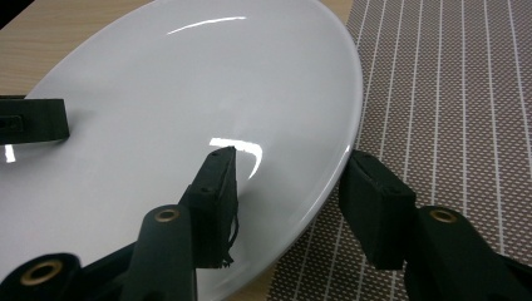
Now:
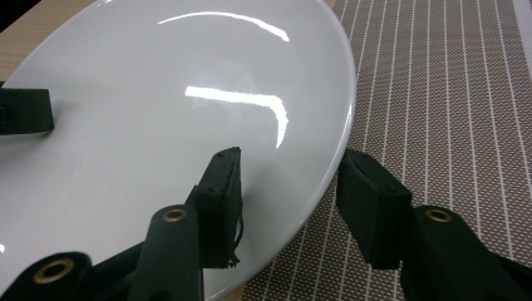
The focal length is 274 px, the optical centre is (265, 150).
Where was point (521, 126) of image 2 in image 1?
out of view
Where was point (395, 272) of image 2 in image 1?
hidden
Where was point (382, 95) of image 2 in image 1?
[429, 59]
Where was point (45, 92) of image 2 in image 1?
moved
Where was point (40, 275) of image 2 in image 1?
on the gripper
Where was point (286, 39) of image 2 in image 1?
out of view
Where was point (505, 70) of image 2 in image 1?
out of view
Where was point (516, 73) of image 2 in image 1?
out of view
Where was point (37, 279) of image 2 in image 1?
on the gripper
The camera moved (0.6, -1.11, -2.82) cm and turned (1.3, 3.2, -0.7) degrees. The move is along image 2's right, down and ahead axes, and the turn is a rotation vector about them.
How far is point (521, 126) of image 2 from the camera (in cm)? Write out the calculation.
In image 1: out of view, so can't triangulate
Depth by eye ≈ 17.0 cm
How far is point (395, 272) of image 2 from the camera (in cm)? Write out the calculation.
In image 1: hidden, so can't triangulate
Depth by eye ≈ 14.1 cm
